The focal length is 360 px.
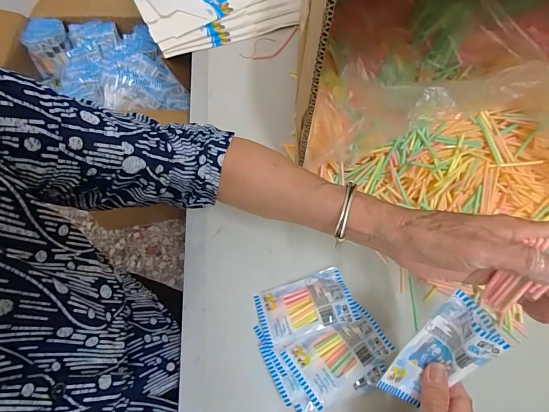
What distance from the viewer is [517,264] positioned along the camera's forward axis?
0.235 metres

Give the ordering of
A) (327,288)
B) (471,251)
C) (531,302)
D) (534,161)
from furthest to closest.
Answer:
(534,161)
(327,288)
(531,302)
(471,251)

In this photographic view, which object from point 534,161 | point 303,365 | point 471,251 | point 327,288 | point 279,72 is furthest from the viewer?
point 279,72

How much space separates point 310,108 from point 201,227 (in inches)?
7.88

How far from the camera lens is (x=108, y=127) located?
0.887ft

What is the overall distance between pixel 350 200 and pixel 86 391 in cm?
26.2

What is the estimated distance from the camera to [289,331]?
1.243ft

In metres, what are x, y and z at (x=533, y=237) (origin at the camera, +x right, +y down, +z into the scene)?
(0.176, 0.021, 0.243)

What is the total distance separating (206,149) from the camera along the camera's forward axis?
342mm

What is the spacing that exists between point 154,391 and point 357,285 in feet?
0.835

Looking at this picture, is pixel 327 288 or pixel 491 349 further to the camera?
pixel 327 288

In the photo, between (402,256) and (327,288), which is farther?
(327,288)

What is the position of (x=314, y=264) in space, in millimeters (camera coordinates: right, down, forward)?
(47, 70, 424)

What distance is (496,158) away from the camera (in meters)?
0.456

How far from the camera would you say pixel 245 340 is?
0.387 meters

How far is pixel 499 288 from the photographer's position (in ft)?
0.868

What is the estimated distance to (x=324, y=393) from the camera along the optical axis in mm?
343

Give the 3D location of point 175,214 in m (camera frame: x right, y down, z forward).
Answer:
(-0.316, 0.027, 1.136)

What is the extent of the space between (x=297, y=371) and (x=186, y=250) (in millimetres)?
189

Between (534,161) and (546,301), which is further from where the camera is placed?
(534,161)

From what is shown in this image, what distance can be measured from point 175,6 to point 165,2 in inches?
0.74

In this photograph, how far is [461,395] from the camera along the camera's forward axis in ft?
0.948

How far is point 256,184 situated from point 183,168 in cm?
6.8
